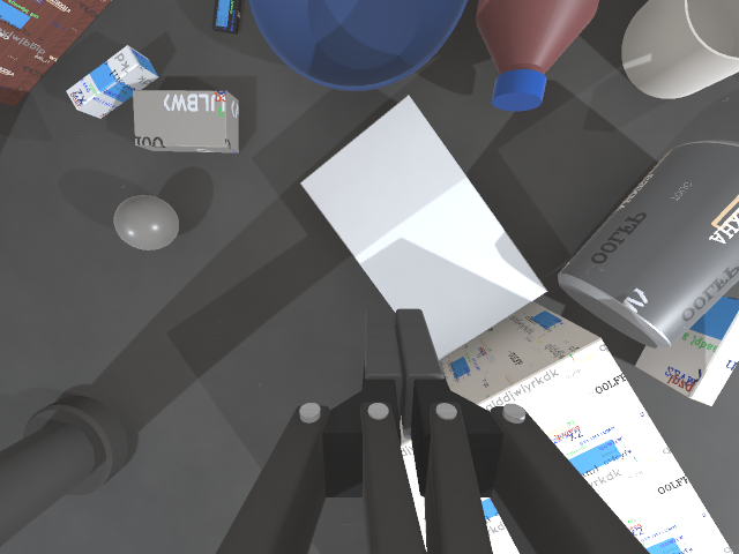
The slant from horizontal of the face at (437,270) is 0°.
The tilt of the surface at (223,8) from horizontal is 0°.
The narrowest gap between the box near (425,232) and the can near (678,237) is 1.0 centimetres.
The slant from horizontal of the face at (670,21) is 90°.
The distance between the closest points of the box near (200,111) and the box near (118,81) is 1.0 centimetres.
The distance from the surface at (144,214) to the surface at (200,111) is 8.7 centimetres.
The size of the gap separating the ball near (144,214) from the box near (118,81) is 7.9 centimetres.
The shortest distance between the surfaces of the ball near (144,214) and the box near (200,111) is 3.8 centimetres.
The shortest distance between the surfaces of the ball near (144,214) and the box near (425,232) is 10.8 centimetres.
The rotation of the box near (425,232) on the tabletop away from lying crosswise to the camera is 53°.
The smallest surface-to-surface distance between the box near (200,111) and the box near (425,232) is 6.5 centimetres.
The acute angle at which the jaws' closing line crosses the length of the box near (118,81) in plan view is 29°.
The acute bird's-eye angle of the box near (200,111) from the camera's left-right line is 3°.
